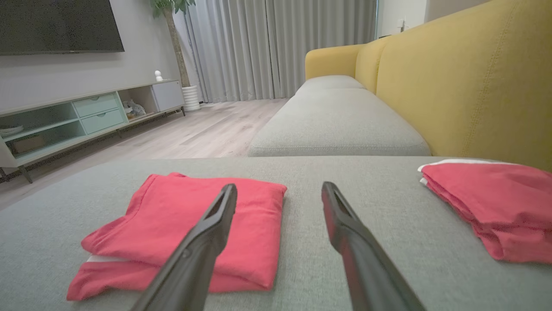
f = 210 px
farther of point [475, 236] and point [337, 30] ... Point [337, 30].
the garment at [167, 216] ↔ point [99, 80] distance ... 2826 mm.
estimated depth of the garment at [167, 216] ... 249 mm.
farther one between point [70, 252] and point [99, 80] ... Point [99, 80].
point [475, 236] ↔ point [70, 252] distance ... 485 mm.
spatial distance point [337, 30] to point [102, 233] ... 3745 mm.
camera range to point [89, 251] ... 221 mm.
